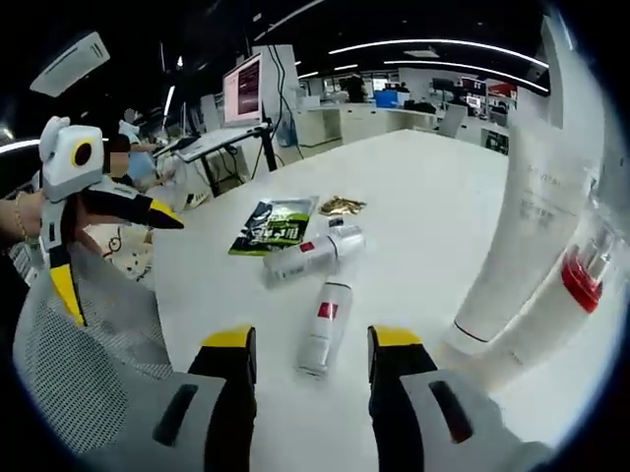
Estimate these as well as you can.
depth of the point at x=297, y=117 (millimetres)	3301
the point at x=404, y=141 distance to camera (millimetres)	701
the point at x=386, y=161 / the point at x=404, y=141 distance (millimetres)	297
measured depth of the point at x=319, y=317 (millimetres)	165
